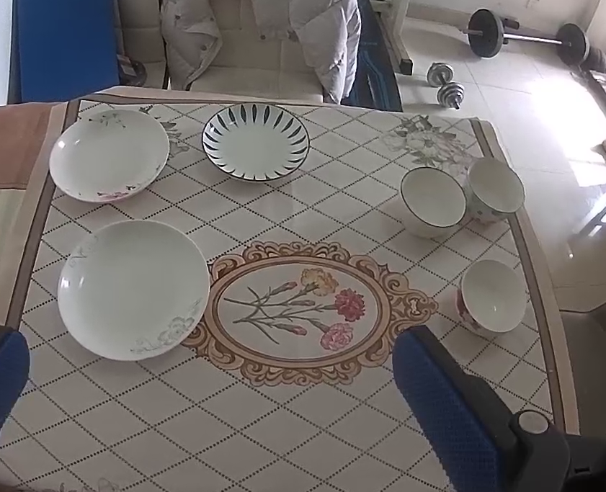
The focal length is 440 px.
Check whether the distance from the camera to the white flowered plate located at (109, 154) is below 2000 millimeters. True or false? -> True
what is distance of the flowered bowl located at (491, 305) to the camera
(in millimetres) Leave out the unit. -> 623
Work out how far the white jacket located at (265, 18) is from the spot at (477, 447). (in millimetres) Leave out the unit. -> 1252
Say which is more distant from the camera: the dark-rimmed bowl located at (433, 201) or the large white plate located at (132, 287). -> dark-rimmed bowl
